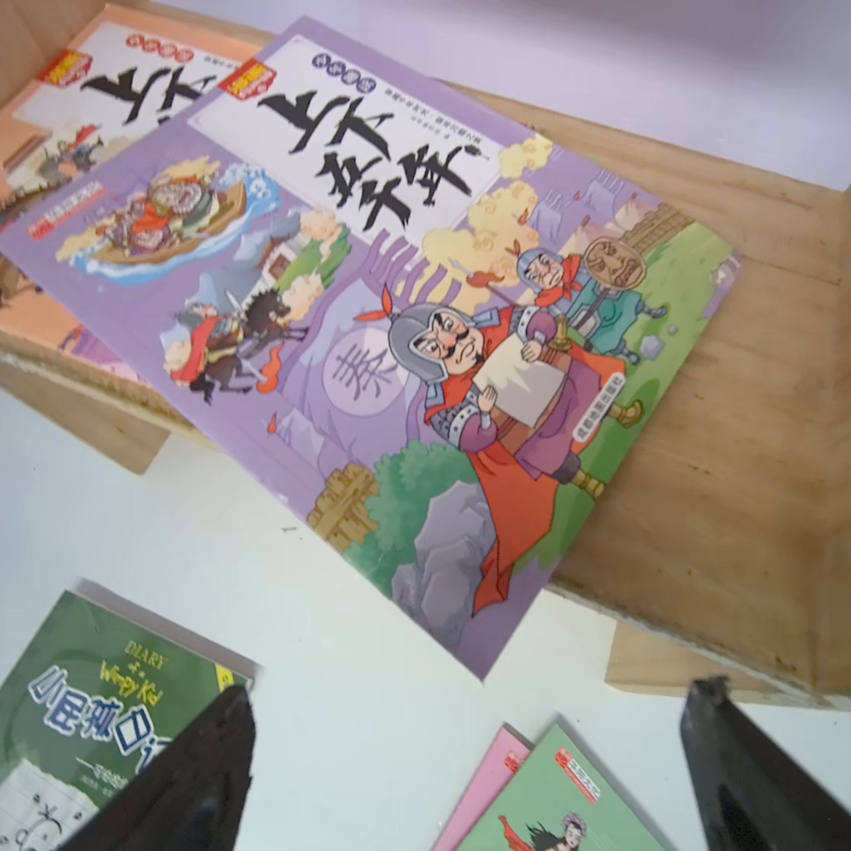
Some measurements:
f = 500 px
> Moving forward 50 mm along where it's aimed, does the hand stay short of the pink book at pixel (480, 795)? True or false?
True
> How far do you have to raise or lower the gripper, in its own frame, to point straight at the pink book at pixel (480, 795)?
232 mm down
